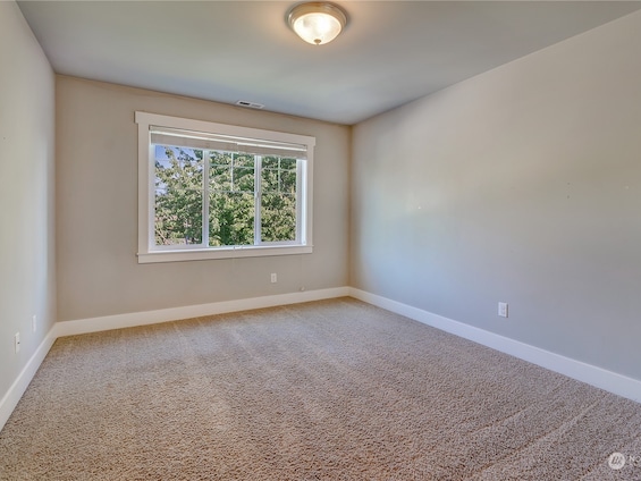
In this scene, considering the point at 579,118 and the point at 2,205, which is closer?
the point at 2,205

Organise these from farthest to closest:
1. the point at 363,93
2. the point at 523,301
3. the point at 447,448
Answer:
1. the point at 363,93
2. the point at 523,301
3. the point at 447,448

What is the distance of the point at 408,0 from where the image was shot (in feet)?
6.76

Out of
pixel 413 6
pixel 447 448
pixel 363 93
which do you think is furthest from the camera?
pixel 363 93

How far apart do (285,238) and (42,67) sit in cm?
284

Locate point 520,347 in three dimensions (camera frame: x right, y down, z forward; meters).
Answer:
(1.66, 0.89, 2.84)

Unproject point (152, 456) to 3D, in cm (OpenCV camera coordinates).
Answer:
(-80, 103, 168)

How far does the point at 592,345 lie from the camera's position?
7.87ft

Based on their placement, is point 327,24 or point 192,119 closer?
point 327,24

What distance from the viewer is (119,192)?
3.53 metres

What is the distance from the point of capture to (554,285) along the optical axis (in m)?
2.61

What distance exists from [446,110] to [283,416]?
3.09 metres

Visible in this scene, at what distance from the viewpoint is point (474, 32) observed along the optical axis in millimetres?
2394

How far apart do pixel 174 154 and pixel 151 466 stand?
3086mm

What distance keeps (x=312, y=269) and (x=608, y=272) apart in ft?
10.5

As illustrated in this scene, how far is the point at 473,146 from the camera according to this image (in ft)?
10.4

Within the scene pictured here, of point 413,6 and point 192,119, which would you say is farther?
point 192,119

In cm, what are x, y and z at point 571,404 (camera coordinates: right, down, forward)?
(157, 102, 213)

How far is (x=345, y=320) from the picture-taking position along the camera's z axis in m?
3.86

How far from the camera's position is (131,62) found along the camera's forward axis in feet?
9.71

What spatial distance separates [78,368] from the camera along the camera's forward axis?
104 inches

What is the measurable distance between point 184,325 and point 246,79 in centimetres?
254

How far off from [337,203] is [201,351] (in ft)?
8.88
